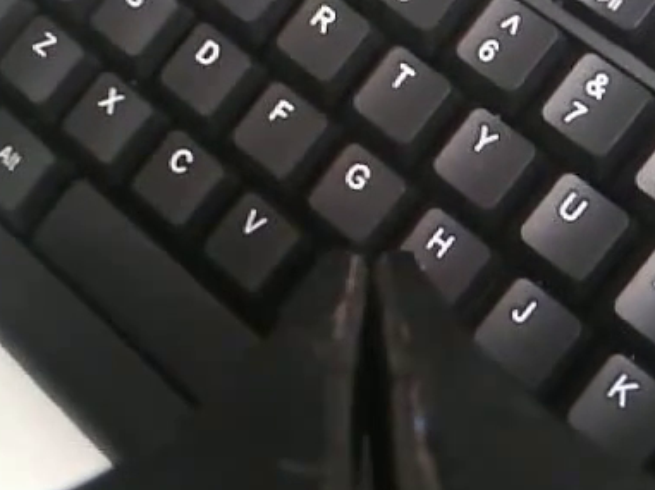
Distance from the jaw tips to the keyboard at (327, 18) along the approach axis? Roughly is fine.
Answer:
6 cm
